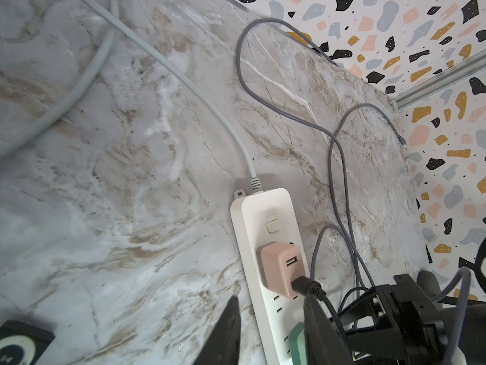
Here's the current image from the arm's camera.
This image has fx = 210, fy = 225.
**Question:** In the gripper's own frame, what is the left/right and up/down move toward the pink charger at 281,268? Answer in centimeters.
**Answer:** right by 0.8 / down by 6.0

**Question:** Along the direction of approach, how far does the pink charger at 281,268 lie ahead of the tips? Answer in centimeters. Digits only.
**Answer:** 7.7

